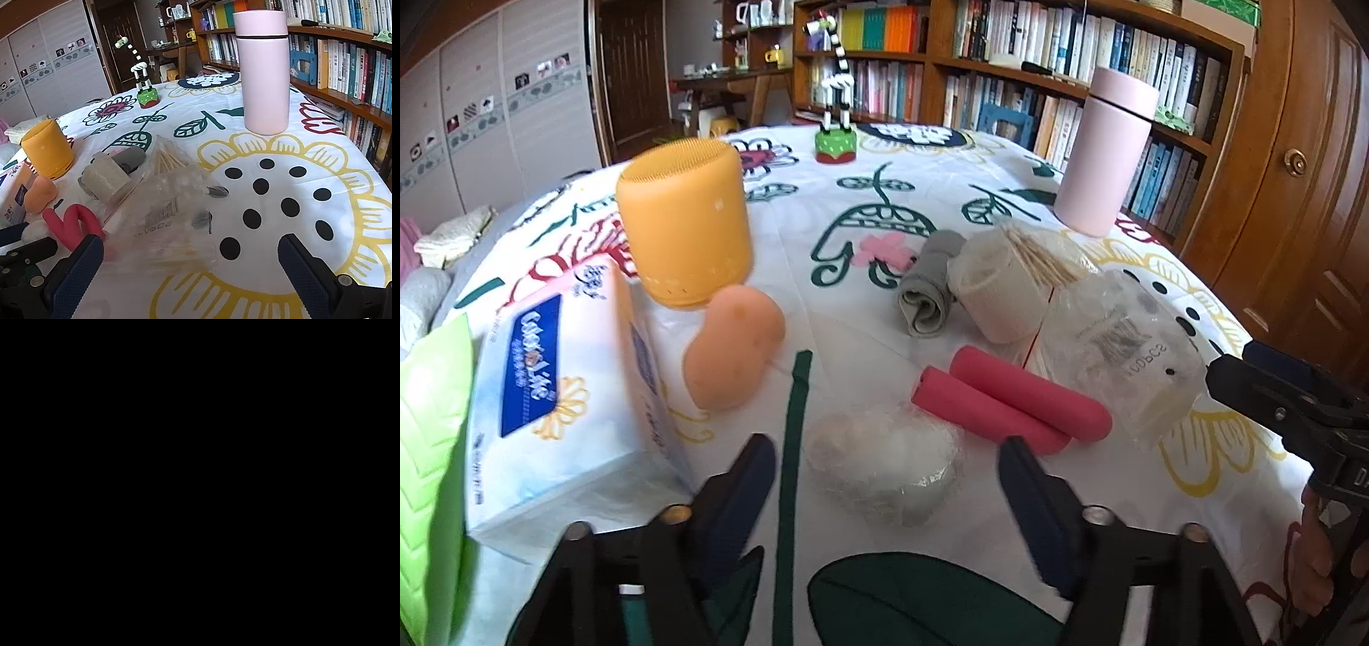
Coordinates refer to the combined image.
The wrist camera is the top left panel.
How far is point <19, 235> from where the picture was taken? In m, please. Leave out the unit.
0.161
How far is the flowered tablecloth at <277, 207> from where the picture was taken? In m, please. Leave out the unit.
0.173
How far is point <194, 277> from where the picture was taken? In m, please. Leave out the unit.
0.137
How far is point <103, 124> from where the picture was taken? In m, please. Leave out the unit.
0.417
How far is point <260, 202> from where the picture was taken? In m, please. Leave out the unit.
0.182
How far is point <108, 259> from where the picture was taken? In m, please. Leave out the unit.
0.159
